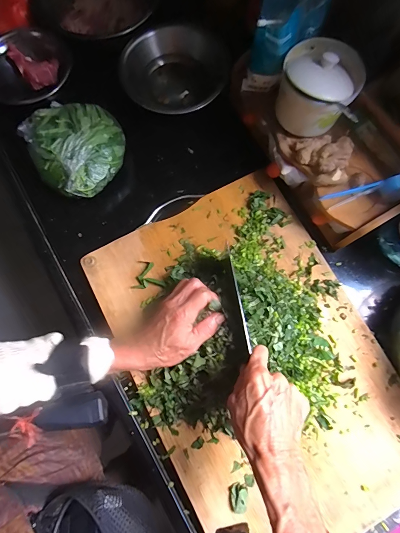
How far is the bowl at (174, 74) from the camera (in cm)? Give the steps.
Edges: (118, 69), (229, 69)
True size ~ 19.1 cm
Size in pixels = 229 - 118 = 111 px
Focal length ~ 310 px
Distance = focal length * true size / size in pixels = 310 * 19.1 / 111 = 53.3 cm
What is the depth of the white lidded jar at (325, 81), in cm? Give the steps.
Edges: (320, 37), (320, 135)
True size ~ 13.1 cm
Size in pixels = 135 - 37 = 98 px
Distance = focal length * true size / size in pixels = 310 * 13.1 / 98 = 41.4 cm
